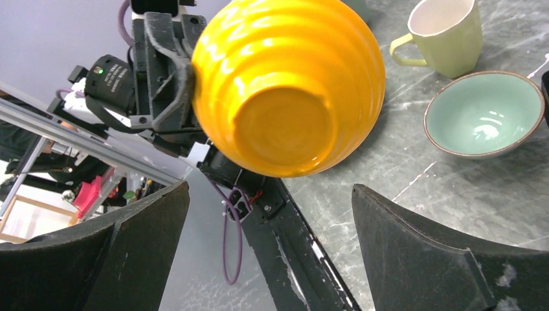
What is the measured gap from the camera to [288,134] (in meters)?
0.15

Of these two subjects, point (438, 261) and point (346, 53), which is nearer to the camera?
point (438, 261)

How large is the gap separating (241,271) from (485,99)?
493mm

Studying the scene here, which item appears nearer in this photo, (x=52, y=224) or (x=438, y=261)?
(x=438, y=261)

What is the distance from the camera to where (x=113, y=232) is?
0.08m

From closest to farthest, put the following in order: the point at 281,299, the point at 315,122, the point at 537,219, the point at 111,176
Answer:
the point at 315,122, the point at 537,219, the point at 281,299, the point at 111,176

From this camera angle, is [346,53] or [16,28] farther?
[16,28]

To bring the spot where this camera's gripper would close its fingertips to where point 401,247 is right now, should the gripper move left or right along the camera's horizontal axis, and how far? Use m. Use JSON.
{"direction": "right", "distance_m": 0.044}

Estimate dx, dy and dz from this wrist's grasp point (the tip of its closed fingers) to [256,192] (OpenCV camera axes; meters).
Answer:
(-0.045, 0.064, 0.453)

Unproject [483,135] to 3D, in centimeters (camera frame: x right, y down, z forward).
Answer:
(26.1, -2.4, 35.6)

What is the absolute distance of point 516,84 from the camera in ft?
1.07

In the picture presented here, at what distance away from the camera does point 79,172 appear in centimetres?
124.3

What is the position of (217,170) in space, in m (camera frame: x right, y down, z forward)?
(-0.116, 0.030, 0.529)

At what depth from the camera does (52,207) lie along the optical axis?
103.94 inches

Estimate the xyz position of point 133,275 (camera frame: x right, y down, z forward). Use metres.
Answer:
(-0.049, 0.041, 0.094)

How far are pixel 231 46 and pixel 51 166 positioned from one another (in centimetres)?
128.3

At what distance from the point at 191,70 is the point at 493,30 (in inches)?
19.61

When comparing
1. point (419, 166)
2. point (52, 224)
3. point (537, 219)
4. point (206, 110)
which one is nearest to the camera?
point (206, 110)

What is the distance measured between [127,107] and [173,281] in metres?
0.52

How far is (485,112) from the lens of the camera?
362 mm

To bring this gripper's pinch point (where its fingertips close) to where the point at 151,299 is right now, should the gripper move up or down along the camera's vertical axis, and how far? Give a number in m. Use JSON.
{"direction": "down", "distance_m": 0.037}

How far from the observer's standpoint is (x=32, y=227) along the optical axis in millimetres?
2434

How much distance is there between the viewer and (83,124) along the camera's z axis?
477 mm

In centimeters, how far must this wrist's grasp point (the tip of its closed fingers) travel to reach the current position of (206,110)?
6.0

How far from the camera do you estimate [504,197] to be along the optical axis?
335mm

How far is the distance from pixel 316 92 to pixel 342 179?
38.1 centimetres

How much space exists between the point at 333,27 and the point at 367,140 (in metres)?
0.38
